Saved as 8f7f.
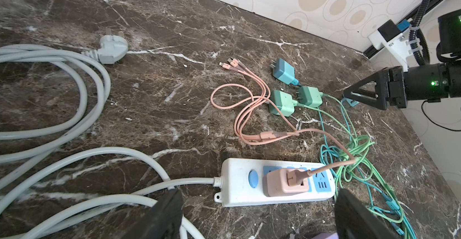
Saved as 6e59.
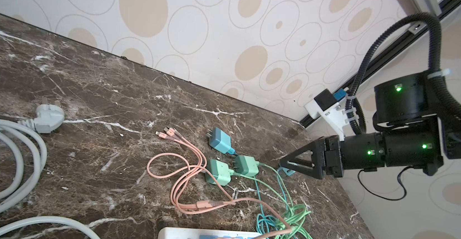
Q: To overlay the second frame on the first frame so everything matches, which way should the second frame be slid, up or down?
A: up
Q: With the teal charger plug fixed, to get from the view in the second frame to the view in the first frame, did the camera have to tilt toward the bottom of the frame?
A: yes
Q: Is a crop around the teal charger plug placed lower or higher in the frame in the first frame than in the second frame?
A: higher
